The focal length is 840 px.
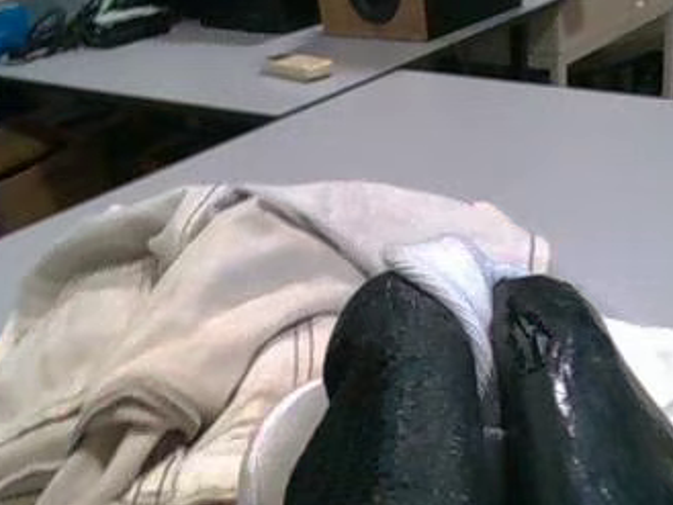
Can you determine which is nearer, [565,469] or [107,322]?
[565,469]

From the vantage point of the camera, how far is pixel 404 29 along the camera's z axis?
120.8 centimetres

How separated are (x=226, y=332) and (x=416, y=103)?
657mm

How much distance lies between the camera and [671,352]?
0.388m

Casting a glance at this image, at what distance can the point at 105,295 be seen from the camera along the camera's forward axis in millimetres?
425

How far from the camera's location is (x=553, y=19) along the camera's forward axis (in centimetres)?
139.6

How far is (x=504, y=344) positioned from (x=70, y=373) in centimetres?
33.7

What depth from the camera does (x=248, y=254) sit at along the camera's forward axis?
0.375m

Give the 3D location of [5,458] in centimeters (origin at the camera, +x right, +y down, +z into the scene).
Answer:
(-12.5, 7.8, 32.8)

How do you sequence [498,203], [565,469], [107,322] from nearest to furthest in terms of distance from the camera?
1. [565,469]
2. [107,322]
3. [498,203]

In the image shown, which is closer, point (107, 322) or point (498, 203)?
point (107, 322)

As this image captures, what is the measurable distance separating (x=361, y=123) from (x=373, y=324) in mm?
853

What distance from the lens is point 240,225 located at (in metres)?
0.381

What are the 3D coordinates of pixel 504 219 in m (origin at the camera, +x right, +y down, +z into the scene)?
(0.099, -0.019, 0.488)

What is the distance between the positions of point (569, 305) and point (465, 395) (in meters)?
0.018

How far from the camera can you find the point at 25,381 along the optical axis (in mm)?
391

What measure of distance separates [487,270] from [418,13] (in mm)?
1143

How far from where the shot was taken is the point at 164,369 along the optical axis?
304 mm

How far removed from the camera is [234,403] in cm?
30.1

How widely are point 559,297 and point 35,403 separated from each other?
33.9cm

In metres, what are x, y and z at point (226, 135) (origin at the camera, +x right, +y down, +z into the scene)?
(-0.135, -0.143, 1.044)

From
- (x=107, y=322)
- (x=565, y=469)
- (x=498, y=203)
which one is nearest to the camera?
(x=565, y=469)
